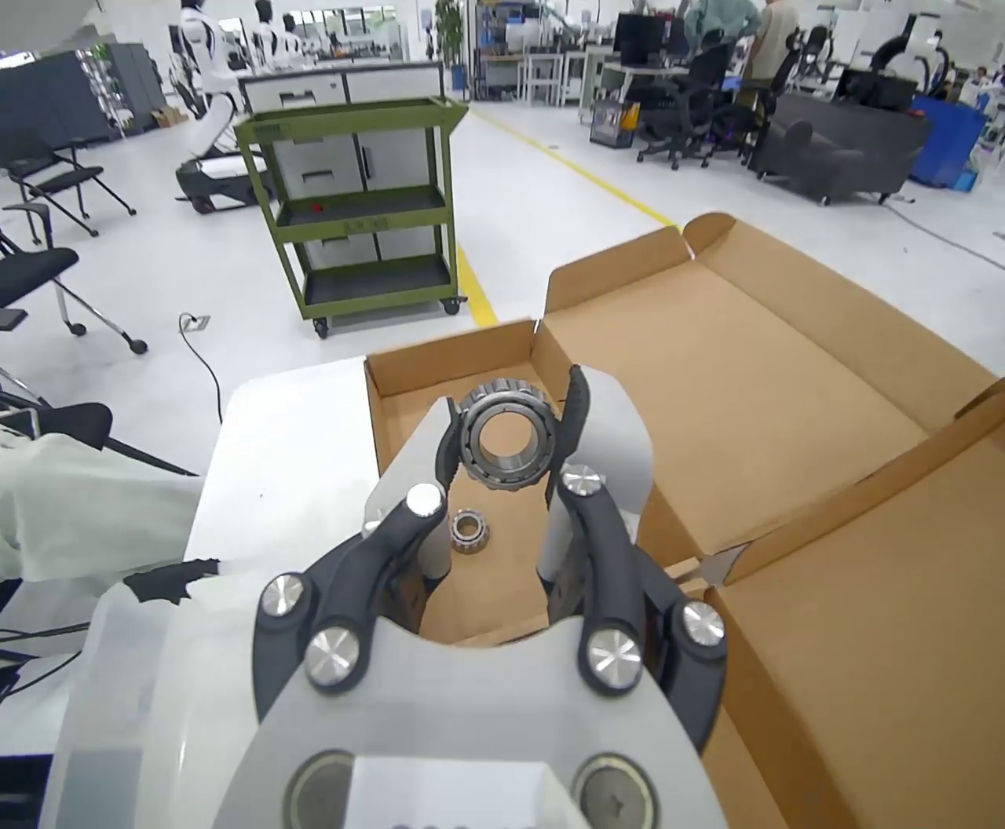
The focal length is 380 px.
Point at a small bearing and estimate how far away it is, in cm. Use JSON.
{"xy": [469, 531], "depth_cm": 34.1}
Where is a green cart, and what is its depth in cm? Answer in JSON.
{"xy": [363, 195], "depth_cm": 145.8}
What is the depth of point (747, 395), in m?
0.317
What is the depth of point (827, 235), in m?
2.283
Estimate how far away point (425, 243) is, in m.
1.682
